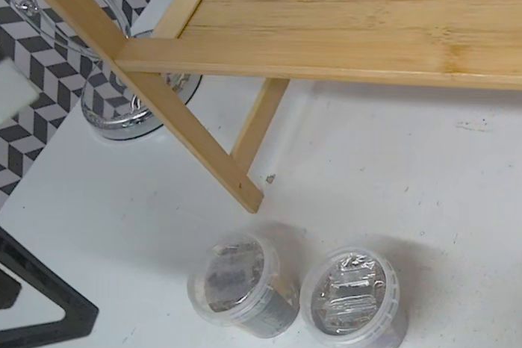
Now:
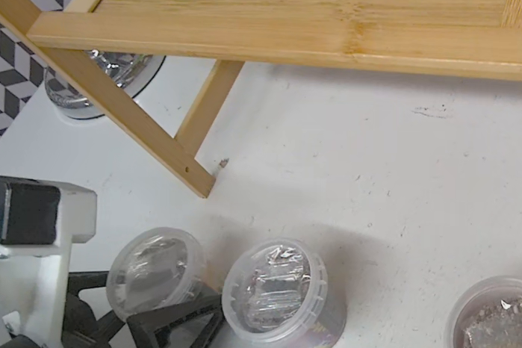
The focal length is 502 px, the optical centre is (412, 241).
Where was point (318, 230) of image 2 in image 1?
[373, 239]
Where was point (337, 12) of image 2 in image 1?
[427, 34]
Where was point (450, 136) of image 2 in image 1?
[494, 148]
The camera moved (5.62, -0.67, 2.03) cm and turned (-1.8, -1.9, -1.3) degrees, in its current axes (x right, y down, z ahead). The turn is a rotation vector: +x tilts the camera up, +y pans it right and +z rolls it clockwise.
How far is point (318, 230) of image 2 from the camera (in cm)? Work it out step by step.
Same point in image 1: (373, 239)
Lens distortion: small
With the camera's turn undone = (373, 239) rotated by (1.8, 1.9, 1.3) degrees = (390, 223)
Shift in x = 390 − 318 = 72 px
Pixels from centre = 390 − 412 = -22 px
Depth = (focal length × move right − pixels from centre × move ahead) ÷ shift = (502 × 5.62 − (-22) × 2.03) ÷ 72 = (2821.24 − (-44.66)) ÷ 72 = 2865.9 ÷ 72 = 39.8 cm
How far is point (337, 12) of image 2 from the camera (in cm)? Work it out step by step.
Same point in image 1: (427, 34)
Lens distortion: small, but non-square pixels can throw off triangulation
Estimated depth ≈ 24.5 cm
